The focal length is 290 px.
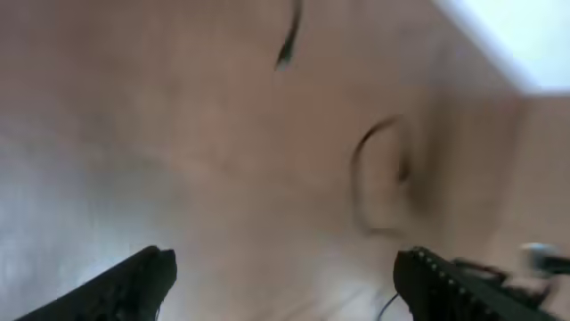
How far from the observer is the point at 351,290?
0.491 metres

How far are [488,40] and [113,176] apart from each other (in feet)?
2.377

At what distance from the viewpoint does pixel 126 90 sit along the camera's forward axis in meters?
0.241

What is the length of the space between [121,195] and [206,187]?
3.05 inches

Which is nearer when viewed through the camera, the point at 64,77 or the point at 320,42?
the point at 64,77

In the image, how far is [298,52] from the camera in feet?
1.097

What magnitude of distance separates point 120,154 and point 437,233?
644mm

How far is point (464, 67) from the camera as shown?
566mm

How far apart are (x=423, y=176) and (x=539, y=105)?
584 mm

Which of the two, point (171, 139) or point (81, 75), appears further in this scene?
point (171, 139)

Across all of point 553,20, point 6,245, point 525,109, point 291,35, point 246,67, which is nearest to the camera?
point 6,245

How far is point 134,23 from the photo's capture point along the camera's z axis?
235 mm

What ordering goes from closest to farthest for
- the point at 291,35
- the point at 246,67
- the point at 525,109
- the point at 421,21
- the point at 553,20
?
the point at 246,67 < the point at 291,35 < the point at 421,21 < the point at 553,20 < the point at 525,109

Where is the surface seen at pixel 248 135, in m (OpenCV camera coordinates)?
(-0.043, -0.028, 0.317)

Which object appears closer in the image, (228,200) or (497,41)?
(228,200)

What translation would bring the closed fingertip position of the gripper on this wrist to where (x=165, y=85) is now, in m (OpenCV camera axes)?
(-0.108, -0.101, 0.163)

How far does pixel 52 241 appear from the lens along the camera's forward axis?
0.231m

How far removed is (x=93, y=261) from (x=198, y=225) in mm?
95

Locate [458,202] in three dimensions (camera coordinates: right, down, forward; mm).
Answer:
(401, 99, 675)

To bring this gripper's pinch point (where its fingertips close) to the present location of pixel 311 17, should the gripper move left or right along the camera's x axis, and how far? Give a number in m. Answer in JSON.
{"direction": "right", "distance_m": 0.029}

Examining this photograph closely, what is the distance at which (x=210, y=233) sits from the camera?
1.029ft

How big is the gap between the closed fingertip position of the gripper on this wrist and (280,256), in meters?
0.298

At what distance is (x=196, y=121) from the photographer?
28.1 cm

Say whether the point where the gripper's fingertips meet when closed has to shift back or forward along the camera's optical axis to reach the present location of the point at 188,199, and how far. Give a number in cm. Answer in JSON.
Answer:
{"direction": "forward", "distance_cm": 19.7}

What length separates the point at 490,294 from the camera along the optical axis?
0.064 m

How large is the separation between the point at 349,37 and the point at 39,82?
327 millimetres

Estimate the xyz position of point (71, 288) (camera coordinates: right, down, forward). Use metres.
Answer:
(-0.185, 0.110, 0.246)
